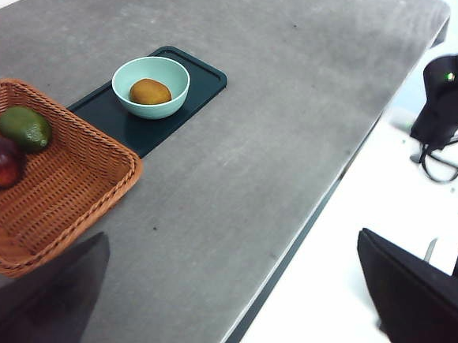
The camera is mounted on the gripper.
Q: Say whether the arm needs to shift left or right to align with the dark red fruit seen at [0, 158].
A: left
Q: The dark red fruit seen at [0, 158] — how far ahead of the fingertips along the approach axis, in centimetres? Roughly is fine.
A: 32
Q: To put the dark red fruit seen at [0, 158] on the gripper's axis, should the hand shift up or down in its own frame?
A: down
